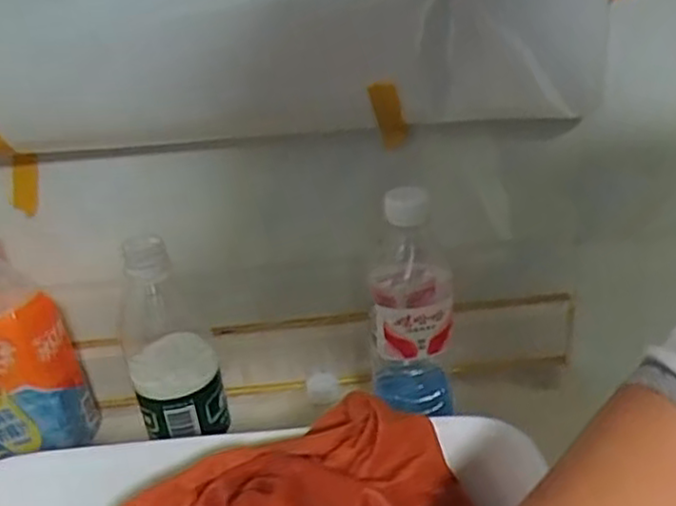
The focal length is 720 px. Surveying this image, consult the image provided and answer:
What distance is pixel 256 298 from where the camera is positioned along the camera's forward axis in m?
0.653

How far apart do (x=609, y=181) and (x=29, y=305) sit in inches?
19.14

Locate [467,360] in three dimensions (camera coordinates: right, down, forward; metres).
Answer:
(0.122, 0.101, 0.677)

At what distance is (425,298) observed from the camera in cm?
59.1

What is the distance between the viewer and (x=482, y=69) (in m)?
0.544

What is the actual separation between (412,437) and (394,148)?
0.261 m

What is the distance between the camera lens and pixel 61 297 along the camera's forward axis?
0.638m

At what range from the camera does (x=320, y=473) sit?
361 millimetres

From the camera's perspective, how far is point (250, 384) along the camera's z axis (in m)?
0.683

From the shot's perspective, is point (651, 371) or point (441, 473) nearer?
point (651, 371)

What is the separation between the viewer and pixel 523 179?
626mm

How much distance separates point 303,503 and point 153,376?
198mm

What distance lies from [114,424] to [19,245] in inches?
7.28

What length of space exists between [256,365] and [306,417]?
0.066 meters

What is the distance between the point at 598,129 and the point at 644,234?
0.115m

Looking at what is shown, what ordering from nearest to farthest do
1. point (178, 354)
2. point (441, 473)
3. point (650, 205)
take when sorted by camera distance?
1. point (441, 473)
2. point (178, 354)
3. point (650, 205)

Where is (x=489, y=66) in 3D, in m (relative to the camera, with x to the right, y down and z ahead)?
(0.116, -0.142, 0.546)

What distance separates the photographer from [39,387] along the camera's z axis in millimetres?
569

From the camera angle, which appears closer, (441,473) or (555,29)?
(441,473)

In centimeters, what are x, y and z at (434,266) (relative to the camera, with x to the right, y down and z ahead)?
(7.6, 1.1, 56.6)

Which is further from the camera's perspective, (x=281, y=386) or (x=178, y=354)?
(x=281, y=386)

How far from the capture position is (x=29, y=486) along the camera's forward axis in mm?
443

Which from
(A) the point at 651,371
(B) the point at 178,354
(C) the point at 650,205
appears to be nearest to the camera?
(A) the point at 651,371
